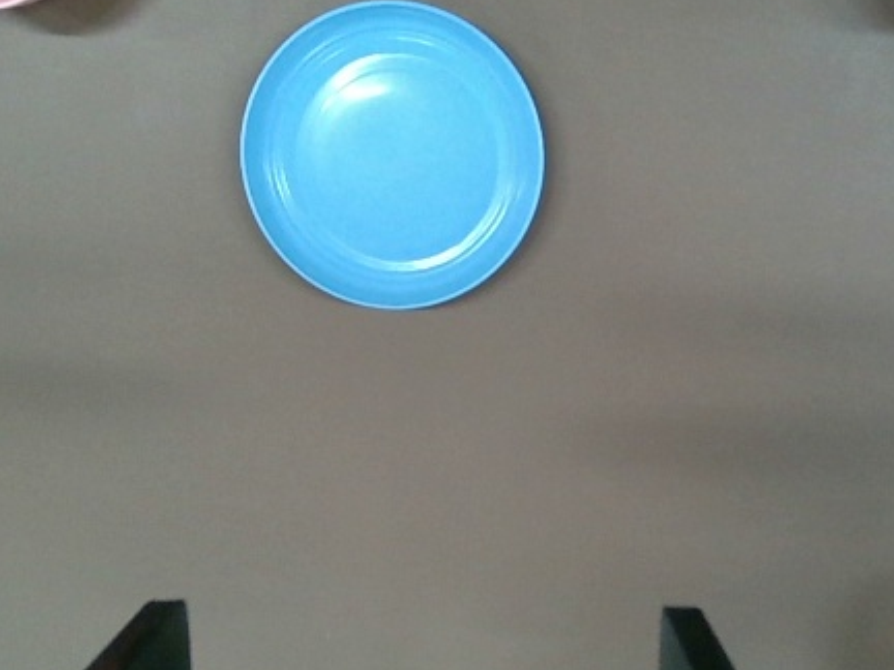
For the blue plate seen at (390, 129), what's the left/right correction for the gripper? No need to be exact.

Left by 0.05 m.

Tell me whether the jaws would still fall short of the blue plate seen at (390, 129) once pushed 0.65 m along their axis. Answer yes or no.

No.

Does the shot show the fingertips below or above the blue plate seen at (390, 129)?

Below.

